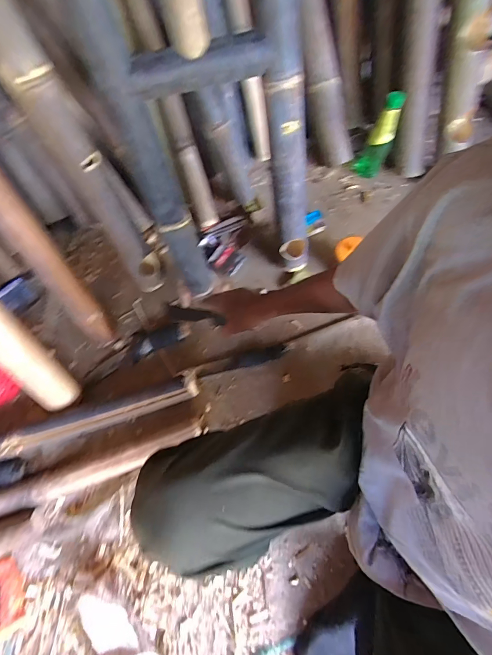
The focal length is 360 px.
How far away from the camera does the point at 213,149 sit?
2.819 feet

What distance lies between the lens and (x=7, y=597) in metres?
0.65

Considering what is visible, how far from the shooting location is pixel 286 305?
1.962ft

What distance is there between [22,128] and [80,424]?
0.62 meters

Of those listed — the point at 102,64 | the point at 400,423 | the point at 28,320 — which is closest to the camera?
the point at 400,423

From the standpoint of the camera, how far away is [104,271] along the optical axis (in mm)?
886

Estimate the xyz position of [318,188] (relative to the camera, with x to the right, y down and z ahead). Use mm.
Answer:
(195, -374, 956)

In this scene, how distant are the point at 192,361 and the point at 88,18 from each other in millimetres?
603

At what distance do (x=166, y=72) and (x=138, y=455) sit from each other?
0.66 meters

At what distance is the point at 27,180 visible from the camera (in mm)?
814

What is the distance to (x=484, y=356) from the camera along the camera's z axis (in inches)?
8.44

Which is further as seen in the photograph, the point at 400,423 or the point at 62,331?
the point at 62,331

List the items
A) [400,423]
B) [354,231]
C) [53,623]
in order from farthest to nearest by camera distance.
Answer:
1. [354,231]
2. [53,623]
3. [400,423]

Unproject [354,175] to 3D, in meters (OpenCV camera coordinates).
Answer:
(0.292, -0.408, 0.955)

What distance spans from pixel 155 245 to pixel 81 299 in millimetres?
275

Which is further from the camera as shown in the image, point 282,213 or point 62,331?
point 62,331

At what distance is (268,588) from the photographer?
64.7cm

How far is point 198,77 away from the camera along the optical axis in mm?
532

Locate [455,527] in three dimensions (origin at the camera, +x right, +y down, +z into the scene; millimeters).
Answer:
(162, 155, 275)

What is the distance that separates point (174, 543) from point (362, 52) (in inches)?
46.21

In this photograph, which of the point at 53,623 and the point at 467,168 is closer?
the point at 467,168

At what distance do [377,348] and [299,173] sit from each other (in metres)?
0.40

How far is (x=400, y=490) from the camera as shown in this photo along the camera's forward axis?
0.35 metres
